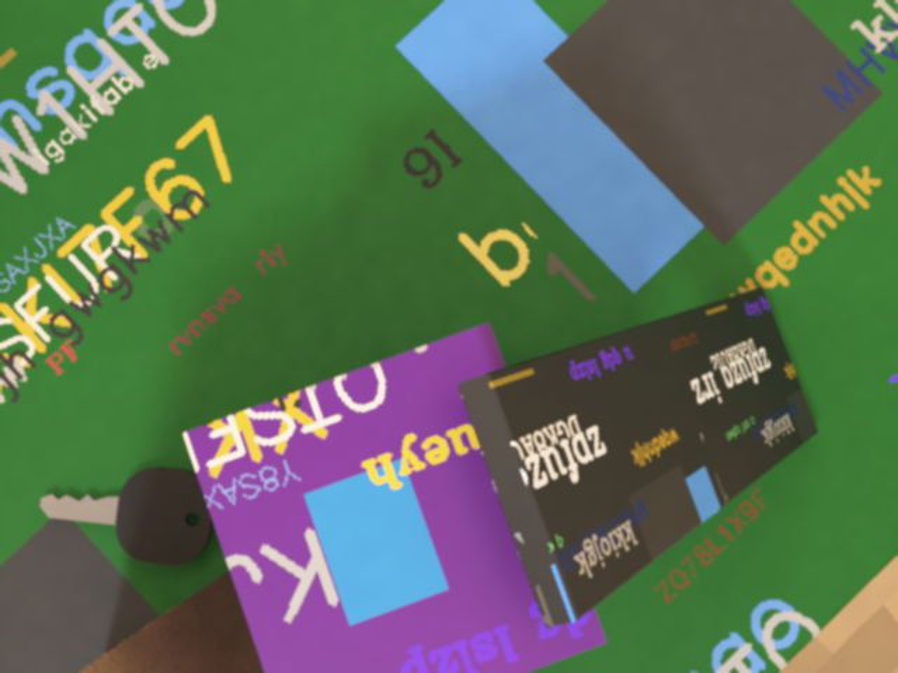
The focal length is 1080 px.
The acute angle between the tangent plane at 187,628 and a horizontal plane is 90°.
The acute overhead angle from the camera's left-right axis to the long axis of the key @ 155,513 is 6°.
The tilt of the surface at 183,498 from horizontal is 0°.
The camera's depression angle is 86°.
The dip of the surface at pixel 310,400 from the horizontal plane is 0°.
